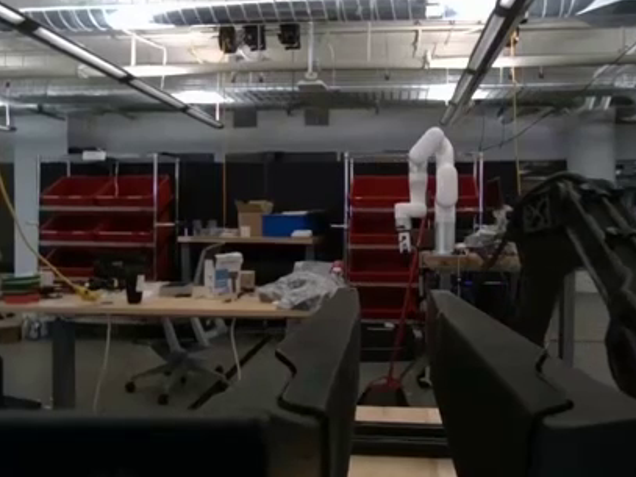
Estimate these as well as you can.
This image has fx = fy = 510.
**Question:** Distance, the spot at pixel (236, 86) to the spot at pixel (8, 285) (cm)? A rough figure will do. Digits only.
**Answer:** 302

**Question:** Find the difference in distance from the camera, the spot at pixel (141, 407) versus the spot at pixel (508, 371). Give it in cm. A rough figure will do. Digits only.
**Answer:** 301

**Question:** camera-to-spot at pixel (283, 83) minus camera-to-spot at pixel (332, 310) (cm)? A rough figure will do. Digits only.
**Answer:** 475

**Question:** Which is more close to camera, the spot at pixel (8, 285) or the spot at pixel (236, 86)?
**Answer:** spot at pixel (8, 285)

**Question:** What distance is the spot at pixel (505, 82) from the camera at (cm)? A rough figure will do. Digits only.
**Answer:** 459

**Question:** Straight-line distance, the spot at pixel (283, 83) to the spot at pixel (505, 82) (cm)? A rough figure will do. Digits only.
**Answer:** 210

